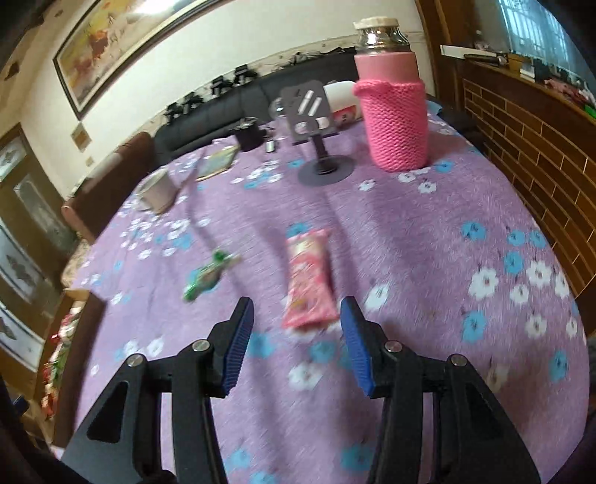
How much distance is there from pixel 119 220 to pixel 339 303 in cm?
63.7

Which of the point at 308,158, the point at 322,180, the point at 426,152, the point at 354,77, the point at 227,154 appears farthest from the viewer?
the point at 354,77

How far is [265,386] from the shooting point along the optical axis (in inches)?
5.59

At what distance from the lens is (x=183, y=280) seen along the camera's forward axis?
0.806ft

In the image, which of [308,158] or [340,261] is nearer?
[340,261]

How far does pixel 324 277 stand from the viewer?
0.567ft

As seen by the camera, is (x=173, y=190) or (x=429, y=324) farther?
(x=173, y=190)

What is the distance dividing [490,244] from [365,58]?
21.0cm

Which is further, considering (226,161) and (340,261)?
(226,161)

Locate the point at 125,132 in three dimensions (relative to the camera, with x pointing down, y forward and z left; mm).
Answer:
(-1044, 1477, 1567)

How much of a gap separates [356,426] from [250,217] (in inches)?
9.62

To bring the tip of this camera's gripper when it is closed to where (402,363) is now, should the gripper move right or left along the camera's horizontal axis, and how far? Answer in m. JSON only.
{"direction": "right", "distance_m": 0.035}

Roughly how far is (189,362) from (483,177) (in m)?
0.29

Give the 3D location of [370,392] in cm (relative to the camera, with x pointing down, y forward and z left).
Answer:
(4.9, 6.2, -2.5)

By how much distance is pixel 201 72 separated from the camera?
46.82 inches

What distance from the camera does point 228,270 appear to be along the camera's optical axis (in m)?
0.23

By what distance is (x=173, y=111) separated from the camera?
4.317ft

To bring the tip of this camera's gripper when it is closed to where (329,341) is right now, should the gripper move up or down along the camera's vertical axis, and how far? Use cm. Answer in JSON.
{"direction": "down", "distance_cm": 3.1}

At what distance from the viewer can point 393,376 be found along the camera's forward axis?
6.1 centimetres

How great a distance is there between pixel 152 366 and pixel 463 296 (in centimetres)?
18.9

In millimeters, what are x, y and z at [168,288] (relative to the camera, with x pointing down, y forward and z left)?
(52, 247, 156)

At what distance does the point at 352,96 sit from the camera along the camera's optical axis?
33.6cm

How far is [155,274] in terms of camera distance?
273 mm

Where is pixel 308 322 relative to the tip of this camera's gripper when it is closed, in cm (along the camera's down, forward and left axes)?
(2.1, 3.7, -0.8)

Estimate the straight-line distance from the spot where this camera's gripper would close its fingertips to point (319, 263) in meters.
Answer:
0.06

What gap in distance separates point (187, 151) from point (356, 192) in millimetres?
1529

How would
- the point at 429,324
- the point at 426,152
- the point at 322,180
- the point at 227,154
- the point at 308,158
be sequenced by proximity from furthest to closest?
the point at 227,154
the point at 308,158
the point at 322,180
the point at 426,152
the point at 429,324
